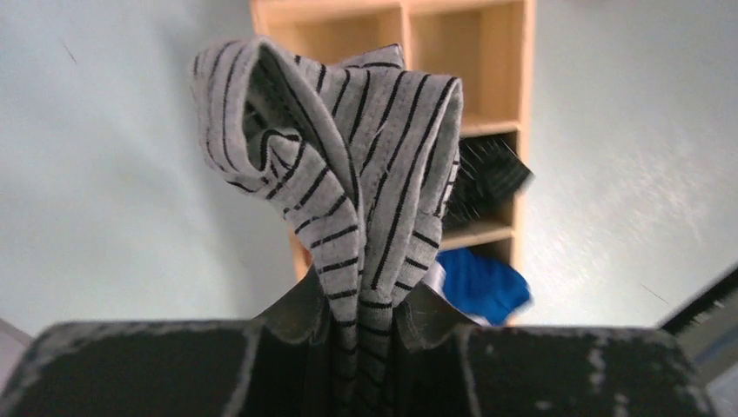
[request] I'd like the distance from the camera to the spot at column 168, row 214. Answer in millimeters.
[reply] About 260 millimeters from the camera.
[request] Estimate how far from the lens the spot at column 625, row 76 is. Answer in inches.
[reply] It's 12.2 inches away.
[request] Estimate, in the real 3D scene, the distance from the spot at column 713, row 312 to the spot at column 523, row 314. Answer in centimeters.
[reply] Approximately 26.0 centimeters.
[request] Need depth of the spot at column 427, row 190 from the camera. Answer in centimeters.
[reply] 8.9 centimeters, roughly.
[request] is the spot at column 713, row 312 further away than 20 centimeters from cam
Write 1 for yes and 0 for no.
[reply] 1
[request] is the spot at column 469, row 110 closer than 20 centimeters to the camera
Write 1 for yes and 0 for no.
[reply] 0
